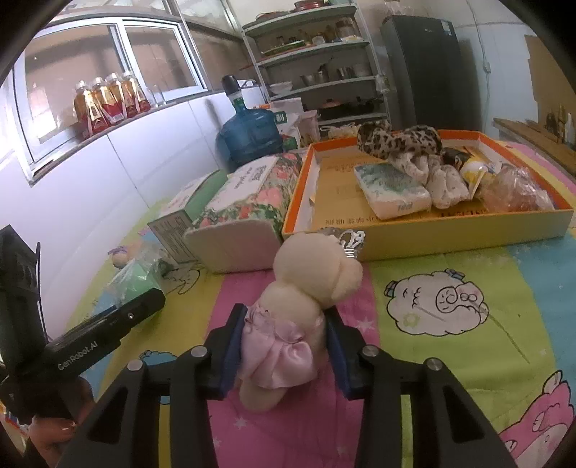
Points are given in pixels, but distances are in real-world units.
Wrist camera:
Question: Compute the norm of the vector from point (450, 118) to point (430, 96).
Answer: approx. 26.2 cm

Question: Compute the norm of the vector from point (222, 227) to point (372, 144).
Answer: approx. 14.9 cm

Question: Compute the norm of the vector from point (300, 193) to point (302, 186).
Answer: approx. 1.5 cm

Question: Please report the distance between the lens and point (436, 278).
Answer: approx. 12.6 cm

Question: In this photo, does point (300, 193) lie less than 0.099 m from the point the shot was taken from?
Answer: no

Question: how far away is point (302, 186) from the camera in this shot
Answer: approx. 22.2 cm

